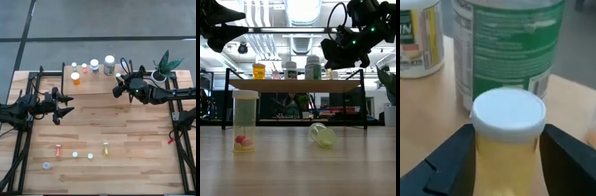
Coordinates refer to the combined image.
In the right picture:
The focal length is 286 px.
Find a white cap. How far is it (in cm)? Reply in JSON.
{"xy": [509, 110], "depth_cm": 10.2}
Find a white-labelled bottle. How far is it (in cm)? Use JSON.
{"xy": [410, 10], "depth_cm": 18.9}
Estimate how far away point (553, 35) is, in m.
0.154
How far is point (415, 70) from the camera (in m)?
0.218
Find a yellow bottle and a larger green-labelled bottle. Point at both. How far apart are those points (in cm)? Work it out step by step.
Yellow bottle: pixel (507, 171), depth ≈ 10.9 cm
Larger green-labelled bottle: pixel (507, 23), depth ≈ 13.8 cm
Difference across the image ≈ 6.4 cm
Depth difference = 13.8 − 10.9 = 2.9 cm
Distance = √(difference across the image² + depth difference²) = √(6.4² + 2.9²) = 7.0 cm
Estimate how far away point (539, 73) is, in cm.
16.2
